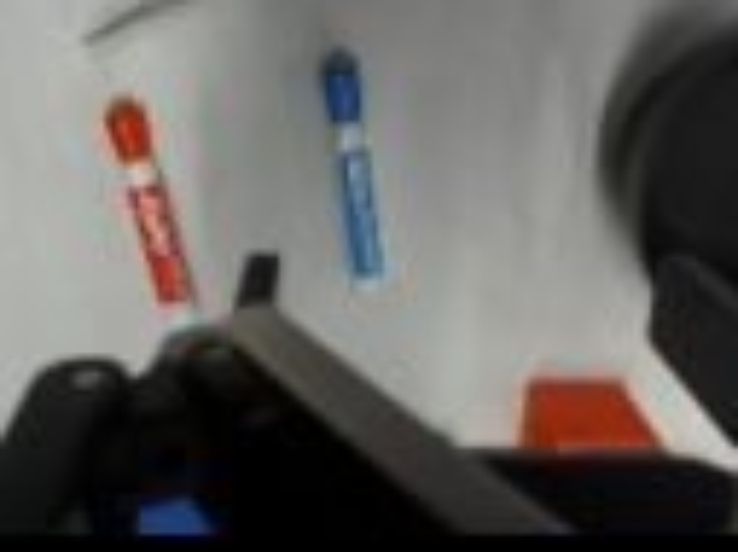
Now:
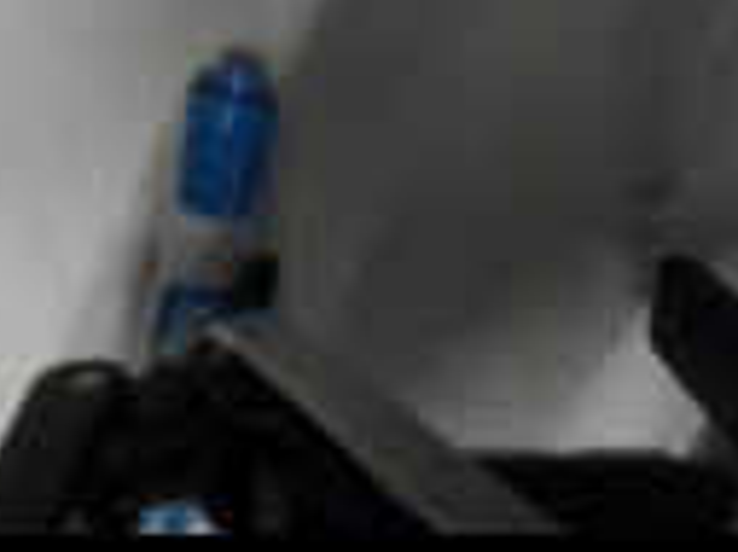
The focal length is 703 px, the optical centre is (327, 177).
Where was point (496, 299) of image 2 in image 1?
[469, 115]
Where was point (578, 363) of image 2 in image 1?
[520, 130]
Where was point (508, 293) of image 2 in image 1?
[473, 111]
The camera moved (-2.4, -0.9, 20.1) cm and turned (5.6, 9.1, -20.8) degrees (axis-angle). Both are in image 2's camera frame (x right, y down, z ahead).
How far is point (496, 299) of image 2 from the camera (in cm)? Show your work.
Match in image 1: (469, 115)
Lens distortion: small
Corrected for the turn = (469, 115) rotated by (-5.6, -9.1, 20.8) degrees = (358, 217)
Disparity in x = 358 - 496 = -138 px
Pixels from centre = 358 - 327 = 31 px
Depth = (focal length * move right - pixels from centre * move ahead) / disparity = (703 * (-2.4) - 31 * 20.1) / (-138) = (-1687.2 - 623.1) / (-138) = -2310.3 / (-138) = 16.7 cm
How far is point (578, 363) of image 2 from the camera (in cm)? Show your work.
Match in image 1: (520, 130)
Lens distortion: small
Corrected for the turn = (520, 130) rotated by (-5.6, -9.1, 20.8) degrees = (398, 248)
Disparity in x = 398 - 578 = -180 px
Pixels from centre = 398 - 327 = 71 px
Depth = (focal length * move right - pixels from centre * move ahead) / disparity = (703 * (-2.4) - 71 * 20.1) / (-180) = (-1687.2 - 1427.1) / (-180) = -3114.3 / (-180) = 17.3 cm
